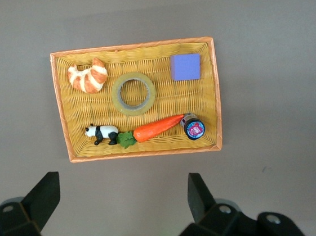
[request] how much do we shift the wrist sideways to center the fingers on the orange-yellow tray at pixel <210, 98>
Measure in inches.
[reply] 7.6 right
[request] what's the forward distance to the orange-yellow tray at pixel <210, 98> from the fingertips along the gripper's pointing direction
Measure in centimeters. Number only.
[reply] 39.1
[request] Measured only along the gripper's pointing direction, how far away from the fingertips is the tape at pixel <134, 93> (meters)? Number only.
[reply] 0.439
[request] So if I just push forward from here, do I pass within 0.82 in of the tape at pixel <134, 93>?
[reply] No
